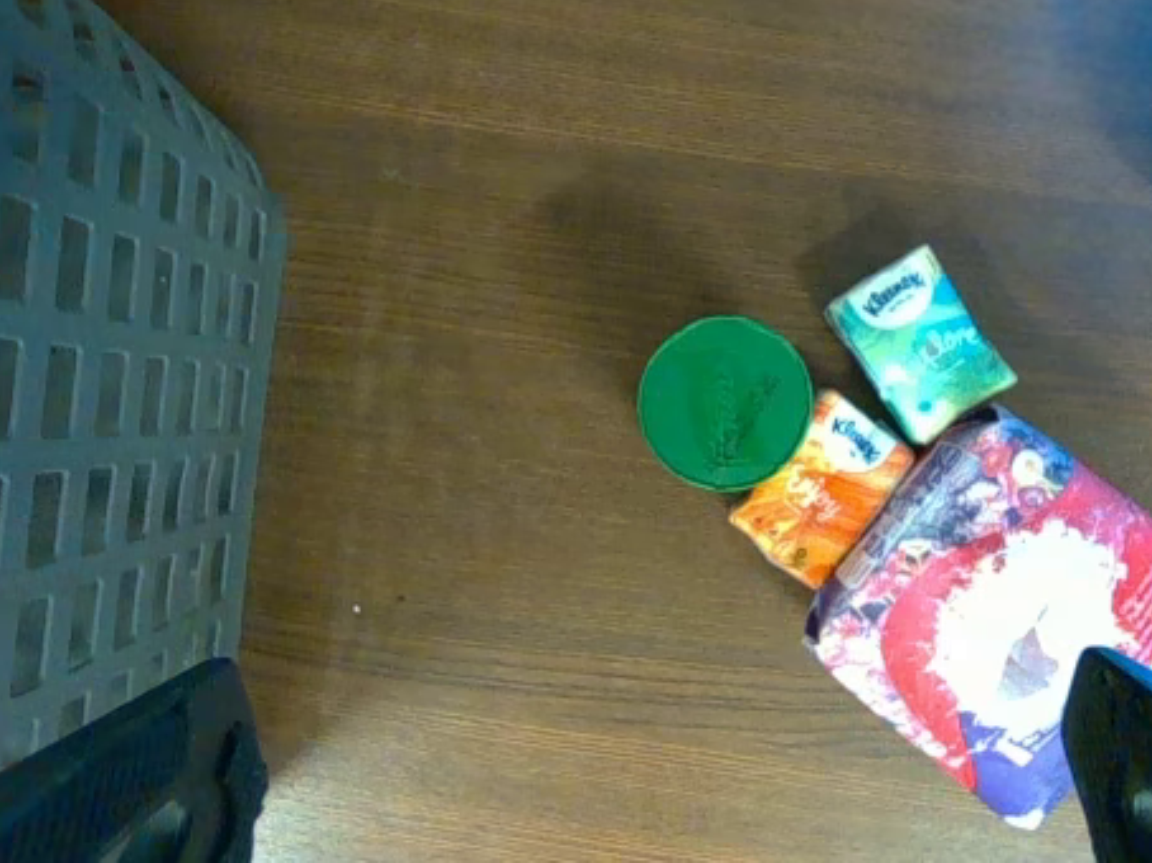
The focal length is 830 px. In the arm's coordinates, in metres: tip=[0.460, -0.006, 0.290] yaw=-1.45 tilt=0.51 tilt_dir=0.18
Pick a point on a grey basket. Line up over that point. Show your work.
Grey basket: at (67, 229)
Where the gripper would land: (683, 509)
Gap right in the image ≈ -0.180 m
Gap up in the image ≈ 0.091 m
Image right, in the arm's axes = (cos(yaw), sin(yaw)) = (cos(-1.45), sin(-1.45)) = (0.121, -0.993)
Image up, in the arm's axes = (-sin(yaw), cos(yaw)) = (0.993, 0.121)
Move = gap right · image right + gap up · image up = -0.180 · (0.121, -0.993) + 0.091 · (0.993, 0.121) = (0.069, 0.190) m
New position = tip + move = (0.460, -0.006) + (0.069, 0.190) = (0.529, 0.184) m
Distance to move = √(0.069² + 0.190²) = 0.202 m
Already lined up (within 0.02 m)? 0.202 ≥ 0.02, so no
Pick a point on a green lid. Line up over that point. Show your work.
Green lid: at (726, 392)
Where the gripper would land: (683, 509)
Gap right in the image ≈ 0.016 m
Gap up in the image ≈ 0.050 m
Image right, in the arm's axes = (cos(yaw), sin(yaw)) = (cos(-1.45), sin(-1.45)) = (0.121, -0.993)
Image up, in the arm's axes = (-sin(yaw), cos(yaw)) = (0.993, 0.121)
Move = gap right · image right + gap up · image up = 0.016 · (0.121, -0.993) + 0.050 · (0.993, 0.121) = (0.052, -0.010) m
New position = tip + move = (0.460, -0.006) + (0.052, -0.010) = (0.512, -0.016) m
Distance to move = √(0.052² + (-0.010)²) = 0.053 m
Already lined up (within 0.02 m)? 0.053 ≥ 0.02, so no
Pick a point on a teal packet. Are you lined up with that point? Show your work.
Teal packet: at (902, 321)
Where the gripper would land: (683, 509)
Gap right in the image ≈ 0.095 m
Gap up in the image ≈ 0.086 m
Image right, in the arm's axes = (cos(yaw), sin(yaw)) = (cos(-1.45), sin(-1.45)) = (0.121, -0.993)
Image up, in the arm's axes = (-sin(yaw), cos(yaw)) = (0.993, 0.121)
Move = gap right · image right + gap up · image up = 0.095 · (0.121, -0.993) + 0.086 · (0.993, 0.121) = (0.097, -0.084) m
New position = tip + move = (0.460, -0.006) + (0.097, -0.084) = (0.557, -0.090) m
Distance to move = √(0.097² + (-0.084)²) = 0.128 m
Lined up (within 0.02 m)? 0.128 ≥ 0.02, so no
